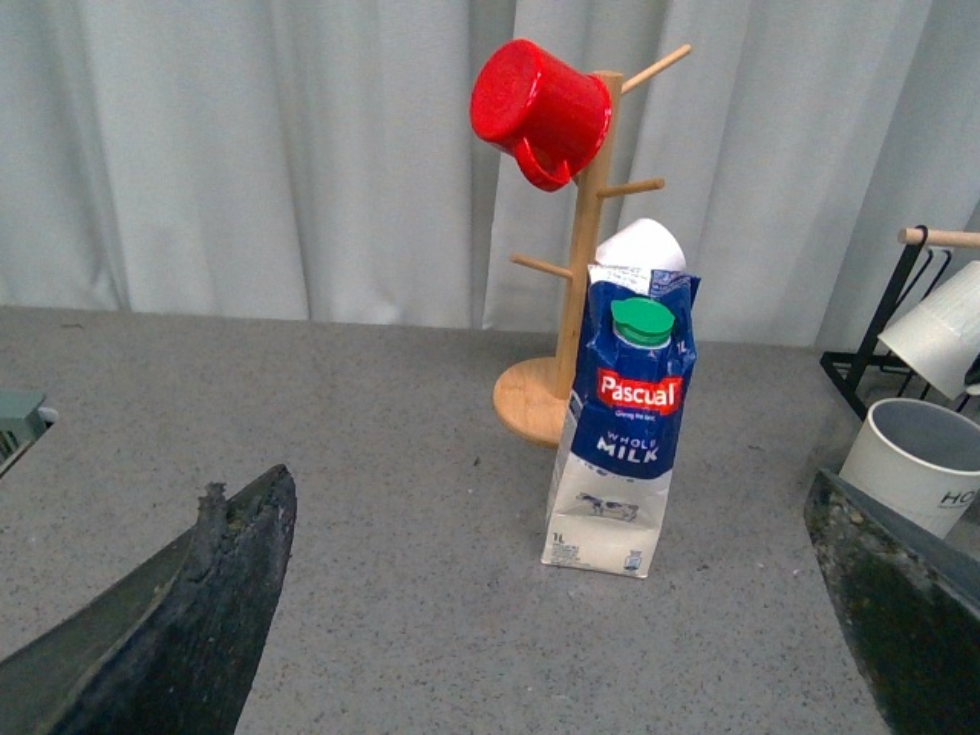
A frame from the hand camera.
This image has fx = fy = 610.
The fingertips would draw even with the red mug near (542, 111) after a forward move of 13.0 inches.
The lateral correction needed for the cup near (913, 467) is to the right.
The remaining forward travel before the fingers are even with the cup near (913, 467) is 9.3 inches.
